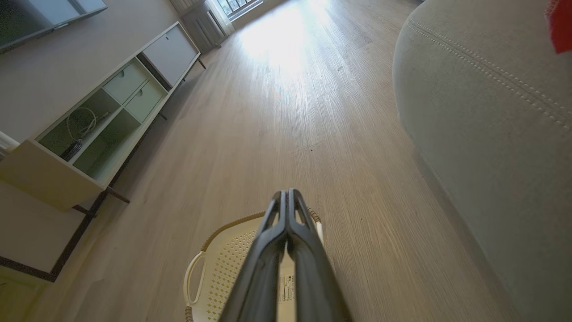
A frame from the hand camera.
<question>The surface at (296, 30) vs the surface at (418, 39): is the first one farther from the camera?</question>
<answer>Yes</answer>
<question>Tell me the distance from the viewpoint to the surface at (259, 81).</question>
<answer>1.48m</answer>
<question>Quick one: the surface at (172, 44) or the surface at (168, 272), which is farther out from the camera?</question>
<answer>The surface at (172, 44)</answer>
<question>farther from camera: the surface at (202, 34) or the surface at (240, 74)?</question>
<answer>The surface at (202, 34)</answer>
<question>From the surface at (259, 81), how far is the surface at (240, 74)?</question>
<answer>0.41m</answer>
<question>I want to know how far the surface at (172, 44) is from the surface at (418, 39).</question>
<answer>2.26m</answer>
